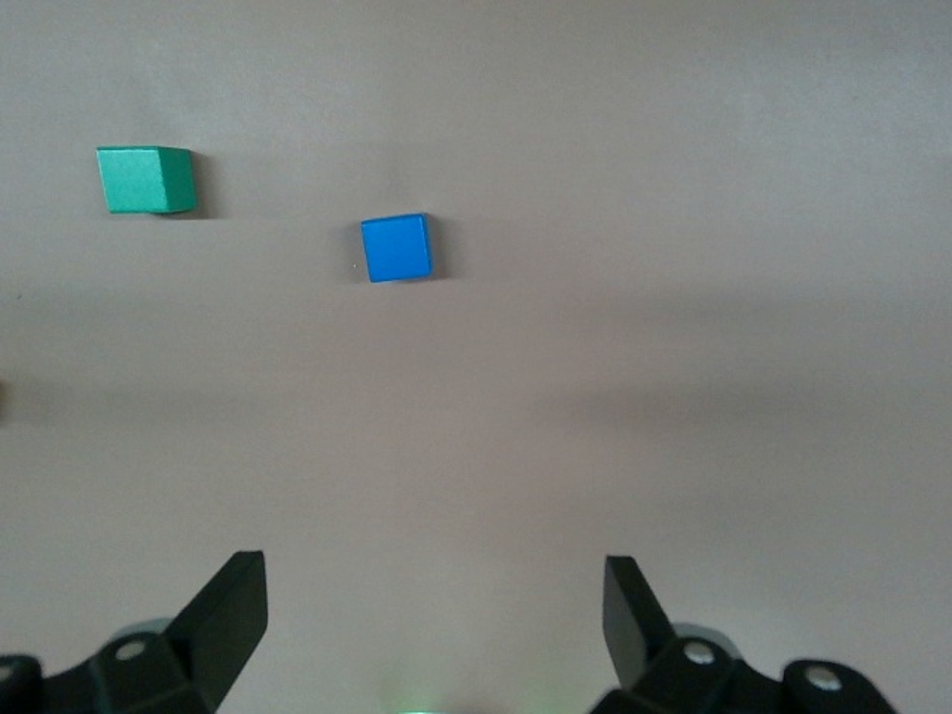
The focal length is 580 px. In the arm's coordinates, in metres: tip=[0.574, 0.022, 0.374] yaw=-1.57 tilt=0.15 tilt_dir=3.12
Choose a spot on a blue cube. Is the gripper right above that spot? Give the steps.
Blue cube: at (397, 247)
Going straight down, the gripper lands at: (464, 315)
Offset right in the image ≈ -0.051 m
Offset up in the image ≈ 0.066 m
Image right, in the arm's axes = (cos(yaw), sin(yaw)) = (cos(-1.57), sin(-1.57)) = (0.001, -1.000)
Image up, in the arm's axes = (-sin(yaw), cos(yaw)) = (1.000, 0.001)
Move = offset right × image right + offset up × image up = -0.051 × (0.001, -1.000) + 0.066 × (1.000, 0.001) = (0.066, 0.051) m
Goal = tip + move = (0.574, 0.022) + (0.066, 0.051) = (0.640, 0.073) m
Length of the move = √(0.066² + 0.051²) = 0.083 m
Lined up (within 0.02 m)? 0.083 ≥ 0.02, so no
